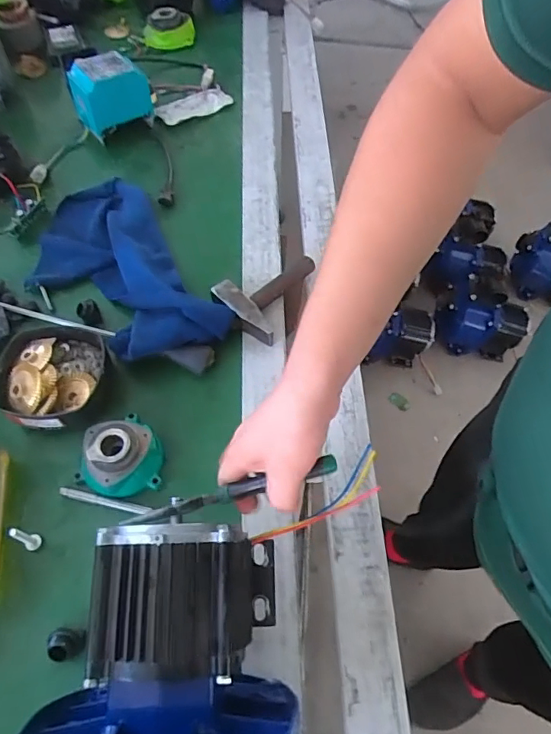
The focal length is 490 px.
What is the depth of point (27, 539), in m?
0.537
